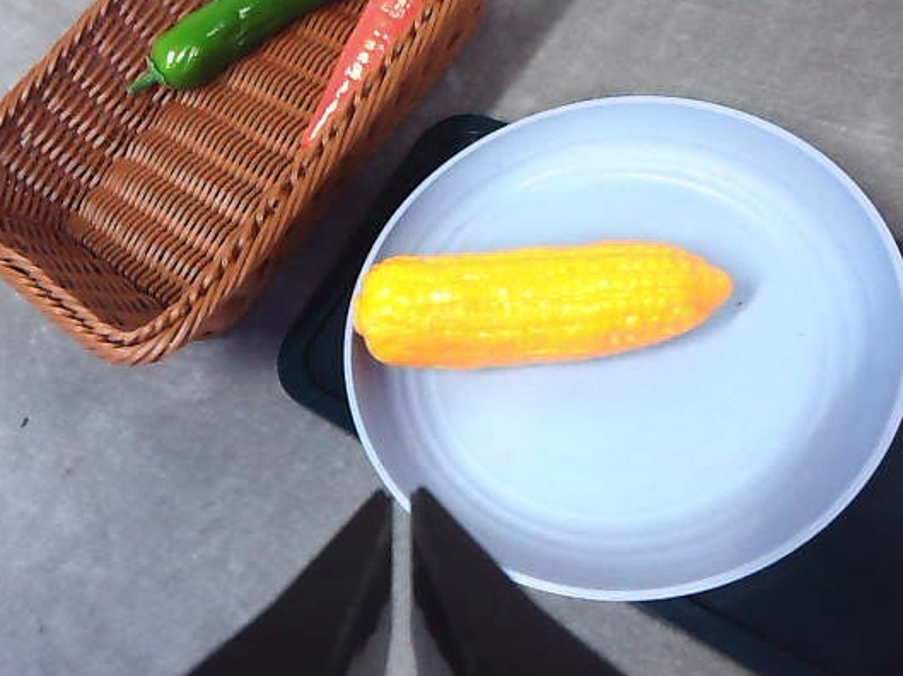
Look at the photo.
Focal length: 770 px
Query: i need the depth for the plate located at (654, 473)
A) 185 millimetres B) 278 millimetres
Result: B
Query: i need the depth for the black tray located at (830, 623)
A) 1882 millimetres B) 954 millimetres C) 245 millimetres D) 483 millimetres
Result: C
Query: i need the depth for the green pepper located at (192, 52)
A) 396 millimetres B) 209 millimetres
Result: A
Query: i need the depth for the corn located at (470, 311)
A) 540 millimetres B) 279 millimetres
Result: B
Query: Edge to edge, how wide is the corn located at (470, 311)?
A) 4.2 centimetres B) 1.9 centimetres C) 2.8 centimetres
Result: A
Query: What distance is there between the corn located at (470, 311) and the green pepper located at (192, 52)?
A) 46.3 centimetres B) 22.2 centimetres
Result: B
